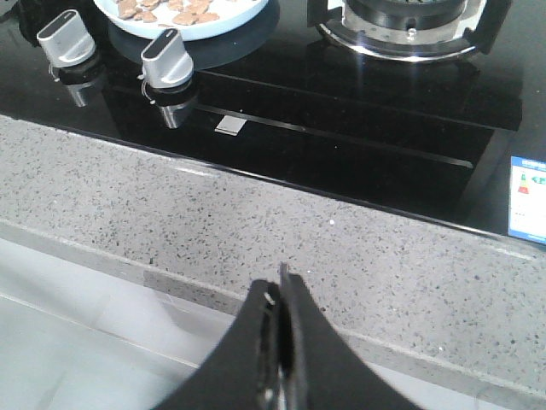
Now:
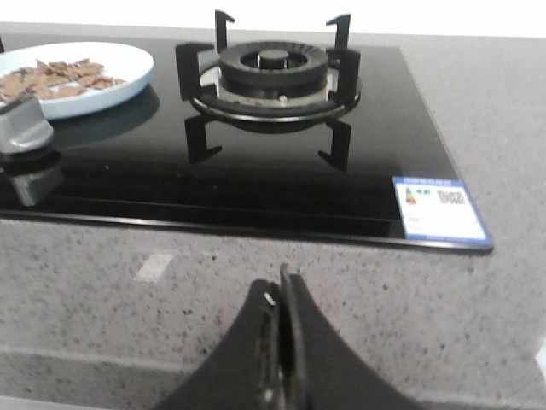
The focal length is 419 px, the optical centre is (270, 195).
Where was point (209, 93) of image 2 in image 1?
[335, 18]
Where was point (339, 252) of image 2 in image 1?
[441, 234]
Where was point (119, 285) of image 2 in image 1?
[257, 238]
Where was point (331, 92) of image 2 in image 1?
[467, 29]
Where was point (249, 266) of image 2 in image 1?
[360, 236]
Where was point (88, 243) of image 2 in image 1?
[229, 190]
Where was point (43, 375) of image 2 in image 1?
[209, 301]
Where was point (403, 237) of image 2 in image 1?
[506, 232]
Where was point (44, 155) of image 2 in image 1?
[186, 88]
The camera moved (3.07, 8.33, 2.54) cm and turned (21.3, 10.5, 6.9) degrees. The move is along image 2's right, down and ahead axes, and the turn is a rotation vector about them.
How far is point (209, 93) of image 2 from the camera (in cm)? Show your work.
In image 1: (335, 18)
Lens distortion: small
Without the rotation = (335, 18) rotated by (-21.3, -10.5, -6.9) degrees = (244, 183)
Parallax in y = 183 - 93 = 90 px
Pixels from centre = 183 - 195 = -12 px
Depth = (focal length * move down - pixels from centre * move ahead) / parallax = (419 * 8.33 - (-12) * 2.54) / 90 = (3490.27 - (-30.48)) / 90 = 3520.75 / 90 = 39.1 cm
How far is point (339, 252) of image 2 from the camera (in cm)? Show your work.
In image 1: (441, 234)
Lens distortion: small
Without the rotation = (441, 234) rotated by (-21.3, -10.5, -6.9) degrees = (382, 379)
Parallax in y = 379 - 252 = 127 px
Pixels from centre = 379 - 195 = 184 px
Depth = (focal length * move down - pixels from centre * move ahead) / parallax = (419 * 8.33 - 184 * 2.54) / 127 = (3490.27 - 467.36) / 127 = 3022.91 / 127 = 23.8 cm
